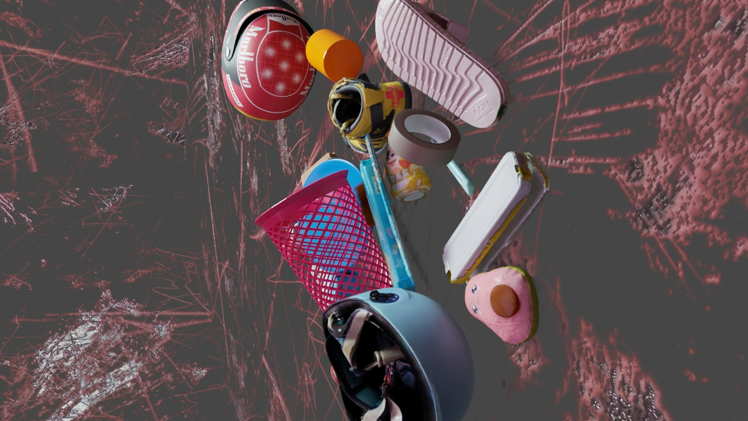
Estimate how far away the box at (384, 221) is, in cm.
83.8
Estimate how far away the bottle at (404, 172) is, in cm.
81.1
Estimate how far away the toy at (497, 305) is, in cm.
64.6
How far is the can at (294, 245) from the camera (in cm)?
131.5
